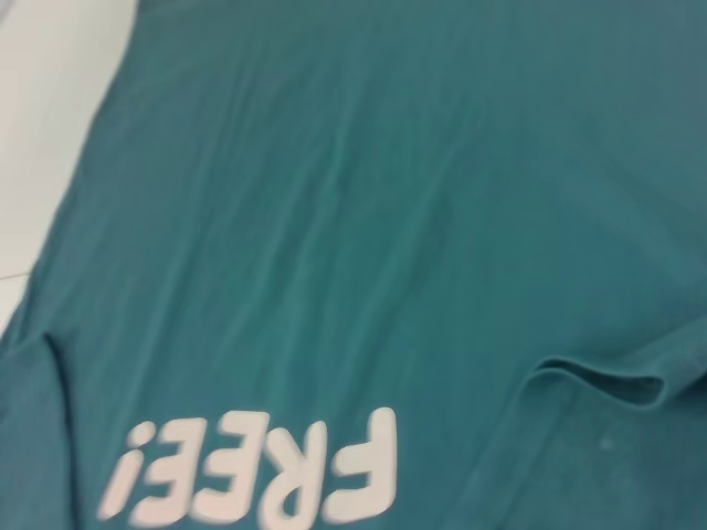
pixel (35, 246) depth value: 21.8 inches
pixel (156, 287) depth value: 17.4 inches
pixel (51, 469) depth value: 15.7 inches
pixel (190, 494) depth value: 13.4 inches
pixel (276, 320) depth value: 14.7 inches
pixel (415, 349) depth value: 12.4 inches
